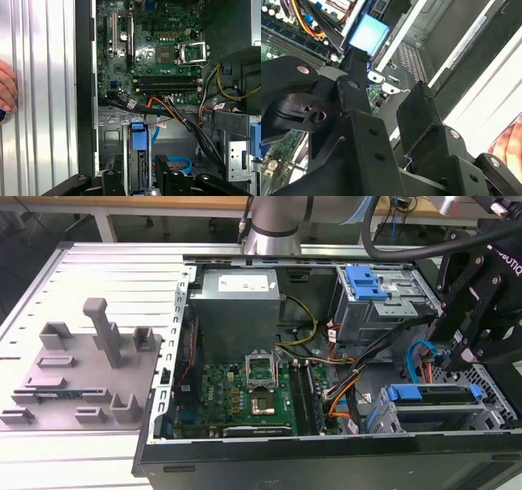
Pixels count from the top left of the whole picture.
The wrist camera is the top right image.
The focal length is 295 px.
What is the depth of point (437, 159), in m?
0.11
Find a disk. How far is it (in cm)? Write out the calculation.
Position in the image: (369, 33)
Edges: (356, 28), (382, 43)
Size in the image = √((382 − 356)² + (43 − 28)²) = 30 px
Actual size ≈ 2.3 cm
Depth = focal length × actual size / size in the image = 295 × 2.3 / 30 = 22.6 cm
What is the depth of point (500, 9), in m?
0.20
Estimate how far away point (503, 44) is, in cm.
20.6
